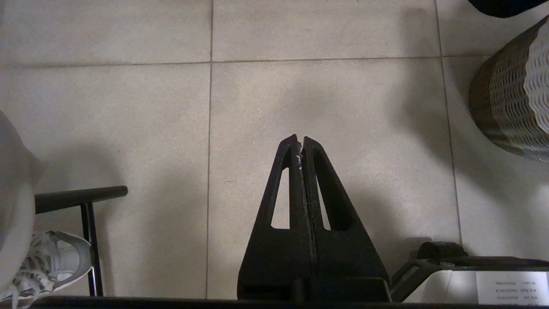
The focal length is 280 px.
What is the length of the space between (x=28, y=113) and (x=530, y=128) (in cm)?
109.8

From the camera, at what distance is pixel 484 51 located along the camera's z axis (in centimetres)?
69.5

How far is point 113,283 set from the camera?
0.65 m

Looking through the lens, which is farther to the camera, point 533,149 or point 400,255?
point 400,255

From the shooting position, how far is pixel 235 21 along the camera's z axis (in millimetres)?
721

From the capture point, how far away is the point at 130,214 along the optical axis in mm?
672

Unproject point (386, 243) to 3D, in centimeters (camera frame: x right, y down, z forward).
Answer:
(25.7, 20.2, 64.6)

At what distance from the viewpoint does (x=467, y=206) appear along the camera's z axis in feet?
2.14

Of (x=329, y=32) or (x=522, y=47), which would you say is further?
(x=329, y=32)

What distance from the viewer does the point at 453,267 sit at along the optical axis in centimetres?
40.8

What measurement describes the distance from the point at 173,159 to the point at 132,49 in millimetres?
306

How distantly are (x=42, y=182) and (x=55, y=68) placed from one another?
0.958 ft

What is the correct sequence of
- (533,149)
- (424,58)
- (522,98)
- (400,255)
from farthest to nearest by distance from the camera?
1. (424,58)
2. (400,255)
3. (533,149)
4. (522,98)

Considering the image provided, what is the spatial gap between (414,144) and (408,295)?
0.38 m

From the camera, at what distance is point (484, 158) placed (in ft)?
2.19

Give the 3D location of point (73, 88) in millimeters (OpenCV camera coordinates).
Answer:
(-513, -173, 711)

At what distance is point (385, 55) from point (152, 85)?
0.59 m

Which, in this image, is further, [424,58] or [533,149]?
[424,58]

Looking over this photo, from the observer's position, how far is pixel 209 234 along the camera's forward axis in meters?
0.66

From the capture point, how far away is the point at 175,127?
69.4 centimetres

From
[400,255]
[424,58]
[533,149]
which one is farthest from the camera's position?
[424,58]

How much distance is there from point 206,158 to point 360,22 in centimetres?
51.7

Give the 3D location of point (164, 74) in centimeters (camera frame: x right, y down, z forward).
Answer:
(-28.1, -20.9, 71.0)
